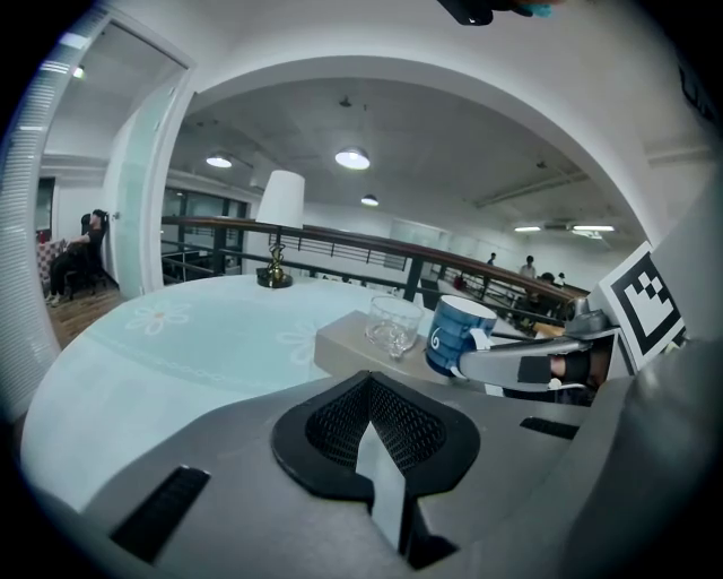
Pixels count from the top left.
<question>Work out how far the spot at (421, 197) is from the spot at (400, 368).
A. 8.80 m
B. 23.56 m
C. 5.38 m
D. 14.40 m</question>
<answer>C. 5.38 m</answer>
<question>What distance is the spot at (400, 368) from the camera at?
A. 0.06 m
B. 0.03 m
C. 0.10 m
D. 0.19 m</question>
<answer>D. 0.19 m</answer>
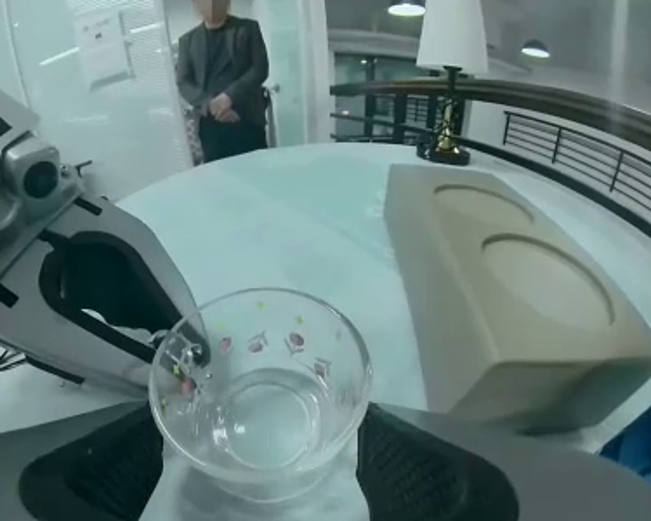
<question>Work out how far the spot at (176, 495) is from the spot at (144, 388).
A. 0.18 m
B. 0.10 m
C. 0.06 m</question>
<answer>C. 0.06 m</answer>
<question>What distance is the spot at (205, 70) from the camera at?
A. 1.01 m
B. 2.02 m</question>
<answer>A. 1.01 m</answer>
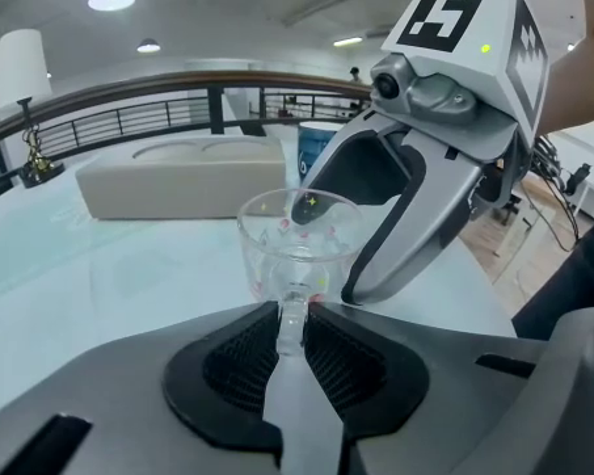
<question>Work out how far the spot at (359, 84) is from the spot at (130, 320).
A. 0.31 m
B. 0.15 m
C. 1.36 m
D. 0.66 m</question>
<answer>C. 1.36 m</answer>
<question>What distance is the spot at (248, 33) from the camera at?
A. 3.12 m
B. 1.46 m
C. 0.32 m
D. 0.69 m</question>
<answer>A. 3.12 m</answer>
